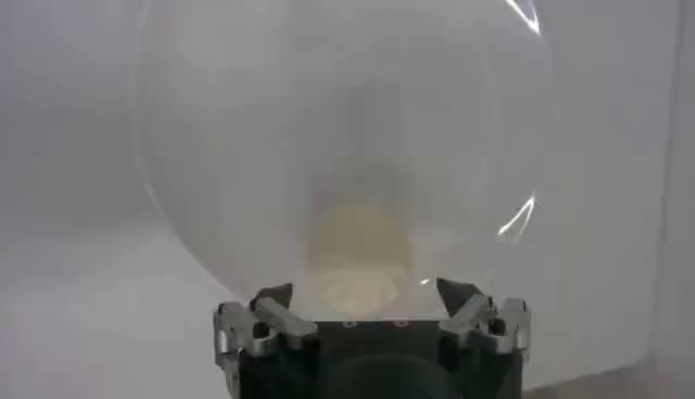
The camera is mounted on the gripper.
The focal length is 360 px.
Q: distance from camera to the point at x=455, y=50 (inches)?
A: 10.8 in
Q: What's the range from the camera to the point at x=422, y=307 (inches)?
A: 11.8 in
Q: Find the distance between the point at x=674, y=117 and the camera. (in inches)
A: 13.9 in
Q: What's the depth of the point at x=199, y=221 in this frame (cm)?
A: 24.8 cm
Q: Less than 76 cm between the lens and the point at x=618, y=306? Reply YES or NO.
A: YES
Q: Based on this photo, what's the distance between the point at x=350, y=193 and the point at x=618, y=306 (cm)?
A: 31.5 cm
